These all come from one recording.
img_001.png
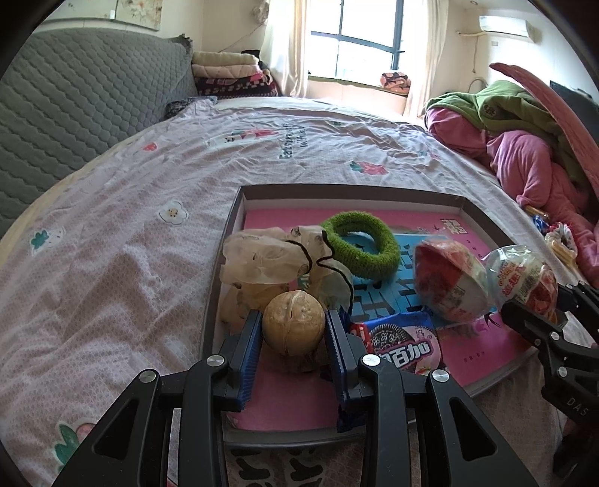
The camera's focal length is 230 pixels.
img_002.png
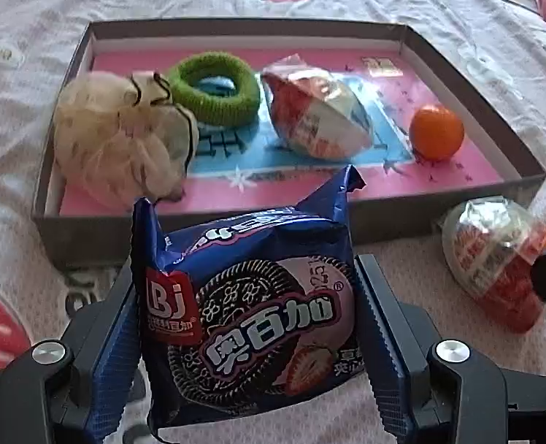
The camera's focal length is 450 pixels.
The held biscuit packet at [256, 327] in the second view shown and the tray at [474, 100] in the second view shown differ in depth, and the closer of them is the held biscuit packet.
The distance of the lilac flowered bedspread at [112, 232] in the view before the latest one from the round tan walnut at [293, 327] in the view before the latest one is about twenty-two centimetres.
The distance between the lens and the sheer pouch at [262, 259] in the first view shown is thirteen centimetres.
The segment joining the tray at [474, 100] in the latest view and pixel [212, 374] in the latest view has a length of thirty-one centimetres.
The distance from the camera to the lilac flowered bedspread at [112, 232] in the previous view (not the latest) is nineteen centimetres.
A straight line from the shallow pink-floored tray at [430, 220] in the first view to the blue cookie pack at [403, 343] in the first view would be twenty-one centimetres long.
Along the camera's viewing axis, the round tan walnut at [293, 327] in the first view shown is ten centimetres out.
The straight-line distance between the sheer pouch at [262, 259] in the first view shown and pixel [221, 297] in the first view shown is three centimetres.
